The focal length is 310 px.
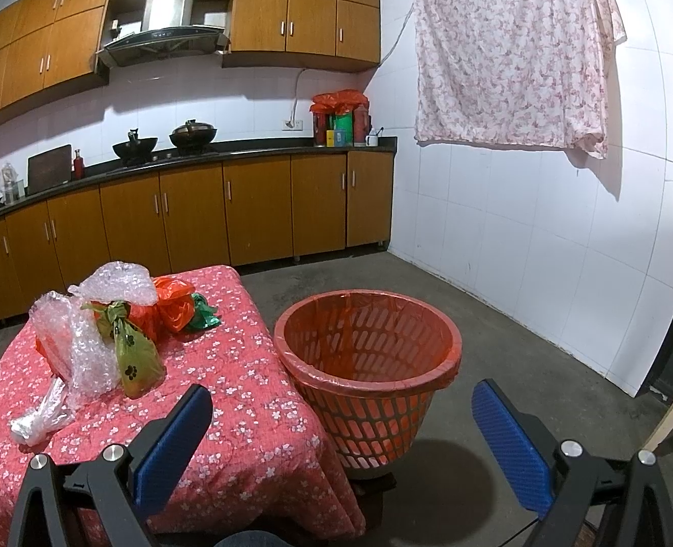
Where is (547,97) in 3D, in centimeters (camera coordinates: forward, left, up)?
(92.7, -86.3, 75.2)

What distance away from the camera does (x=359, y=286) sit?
177.5 cm

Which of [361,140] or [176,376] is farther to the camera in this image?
[361,140]

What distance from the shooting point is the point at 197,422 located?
0.311 feet

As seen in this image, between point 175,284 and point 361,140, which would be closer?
point 175,284

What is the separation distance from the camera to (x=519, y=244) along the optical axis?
128.4 centimetres

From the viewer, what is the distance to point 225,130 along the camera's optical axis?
6.655 feet

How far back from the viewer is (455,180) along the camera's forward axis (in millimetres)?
1596

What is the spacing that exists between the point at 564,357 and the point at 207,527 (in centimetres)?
143.0

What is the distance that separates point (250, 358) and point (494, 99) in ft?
4.914

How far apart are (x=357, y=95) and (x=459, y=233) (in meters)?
1.373

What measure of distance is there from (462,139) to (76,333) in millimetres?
1706

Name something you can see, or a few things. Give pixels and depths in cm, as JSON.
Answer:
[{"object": "orange lined basket", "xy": [369, 351], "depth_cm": 58.5}, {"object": "green bag", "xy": [138, 361], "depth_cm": 32.0}, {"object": "table", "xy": [242, 422], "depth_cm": 28.6}]

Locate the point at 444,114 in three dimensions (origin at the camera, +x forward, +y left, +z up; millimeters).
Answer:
(1511, -588, 897)

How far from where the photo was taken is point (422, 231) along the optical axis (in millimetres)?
1943

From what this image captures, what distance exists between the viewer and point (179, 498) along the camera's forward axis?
0.207 meters

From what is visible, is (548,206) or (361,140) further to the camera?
(361,140)

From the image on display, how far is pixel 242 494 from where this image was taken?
23.6cm
